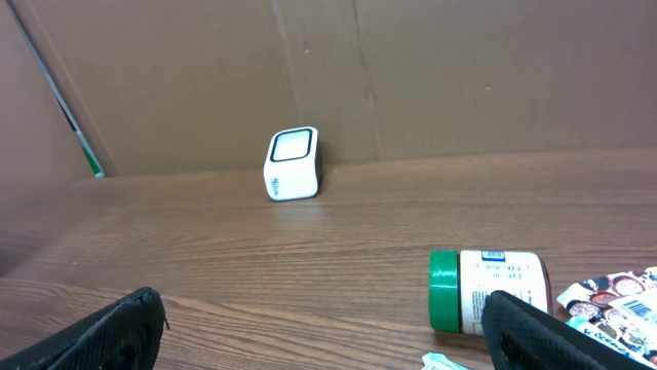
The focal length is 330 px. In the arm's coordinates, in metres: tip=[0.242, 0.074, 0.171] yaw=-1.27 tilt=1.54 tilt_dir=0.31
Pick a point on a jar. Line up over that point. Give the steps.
Jar: pixel (470, 272)
Where the gripper would land: below the picture
Error right in the picture ≈ 0.089 m
Error up in the picture ≈ 0.131 m
Picture right, in the arm's axes = (cos(yaw), sin(yaw)) = (cos(-1.27), sin(-1.27)) = (0.296, -0.955)
Picture up, in the arm's axes = (-sin(yaw), cos(yaw)) = (0.955, 0.296)
Move = error right × picture right + error up × picture up = 0.089 × (0.296, -0.955) + 0.131 × (0.955, 0.296) = (0.151, -0.046) m
New position = tip + move = (0.242, 0.074) + (0.151, -0.046) = (0.393, 0.028) m
Length of the move = √(0.151² + (-0.046)²) = 0.158 m
Lined up to begin with (within 0.02 m)? 0.158 ≥ 0.02, so no
